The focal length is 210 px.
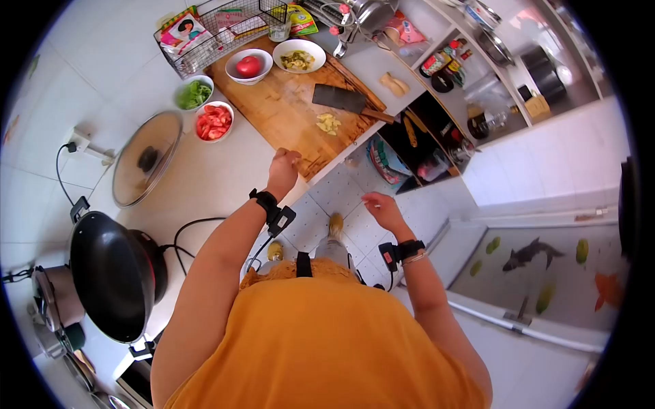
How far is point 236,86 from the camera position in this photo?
57.0 cm

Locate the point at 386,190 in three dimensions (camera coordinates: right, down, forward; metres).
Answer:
(0.502, -0.140, 1.435)

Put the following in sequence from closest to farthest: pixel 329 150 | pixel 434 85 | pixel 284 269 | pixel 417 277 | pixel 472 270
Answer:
pixel 417 277 < pixel 284 269 < pixel 329 150 < pixel 434 85 < pixel 472 270

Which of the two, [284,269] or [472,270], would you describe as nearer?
[284,269]

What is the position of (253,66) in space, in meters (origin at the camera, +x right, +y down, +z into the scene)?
(-0.192, -0.444, 0.516)

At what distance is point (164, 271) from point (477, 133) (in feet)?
4.481

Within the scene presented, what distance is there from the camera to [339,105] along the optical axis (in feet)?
2.027

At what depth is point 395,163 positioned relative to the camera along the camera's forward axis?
3.742ft

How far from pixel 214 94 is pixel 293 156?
37.0 cm

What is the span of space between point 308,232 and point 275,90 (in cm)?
90.4

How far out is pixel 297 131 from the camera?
592mm

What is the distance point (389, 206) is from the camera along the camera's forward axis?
0.448 m

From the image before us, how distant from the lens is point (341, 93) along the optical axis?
638 millimetres

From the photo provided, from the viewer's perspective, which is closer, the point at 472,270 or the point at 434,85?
the point at 434,85

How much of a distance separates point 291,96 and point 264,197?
38.4 cm

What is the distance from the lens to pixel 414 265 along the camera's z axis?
40.3cm

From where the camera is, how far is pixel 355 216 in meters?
1.364

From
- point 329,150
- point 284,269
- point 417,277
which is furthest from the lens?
point 329,150

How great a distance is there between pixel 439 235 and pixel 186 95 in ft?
5.788

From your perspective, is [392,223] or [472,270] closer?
[392,223]

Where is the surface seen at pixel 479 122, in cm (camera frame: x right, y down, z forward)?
(73.9, -39.3, 66.6)

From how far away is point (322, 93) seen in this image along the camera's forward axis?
618 mm

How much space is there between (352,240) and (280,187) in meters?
0.996
